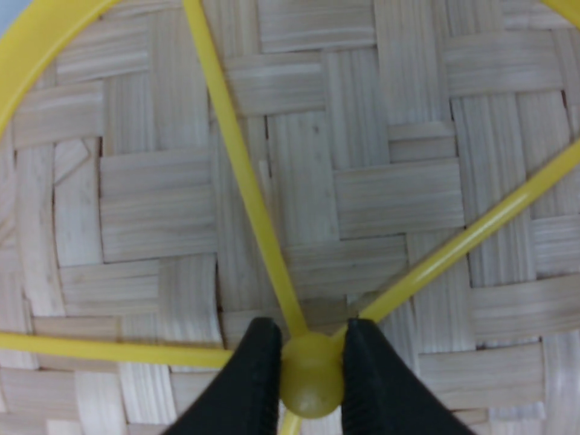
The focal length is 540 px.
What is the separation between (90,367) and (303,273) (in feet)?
0.17

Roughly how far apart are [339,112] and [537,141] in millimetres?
43

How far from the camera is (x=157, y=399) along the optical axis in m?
0.12

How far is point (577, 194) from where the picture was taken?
115 millimetres

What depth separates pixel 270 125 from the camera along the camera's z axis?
11.5cm

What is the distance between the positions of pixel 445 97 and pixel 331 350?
5.6cm

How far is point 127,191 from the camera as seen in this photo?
121 millimetres

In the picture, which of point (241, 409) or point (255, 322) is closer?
point (241, 409)

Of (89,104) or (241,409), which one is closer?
(241,409)

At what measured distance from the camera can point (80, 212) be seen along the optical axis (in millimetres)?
124

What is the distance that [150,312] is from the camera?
4.64 inches

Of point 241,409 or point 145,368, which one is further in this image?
point 145,368

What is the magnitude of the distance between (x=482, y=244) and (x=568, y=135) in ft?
0.10

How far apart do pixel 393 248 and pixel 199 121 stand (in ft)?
0.16

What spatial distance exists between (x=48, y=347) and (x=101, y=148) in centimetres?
4.6

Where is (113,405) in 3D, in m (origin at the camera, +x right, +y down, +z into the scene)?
(-0.038, 0.041, 0.120)

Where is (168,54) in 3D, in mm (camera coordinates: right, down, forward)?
(-27, -36, 121)

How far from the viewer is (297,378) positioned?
0.331 feet

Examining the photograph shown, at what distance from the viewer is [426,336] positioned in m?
0.11

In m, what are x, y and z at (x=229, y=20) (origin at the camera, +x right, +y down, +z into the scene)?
(-0.013, -0.042, 0.117)

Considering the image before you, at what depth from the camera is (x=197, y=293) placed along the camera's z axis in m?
0.12
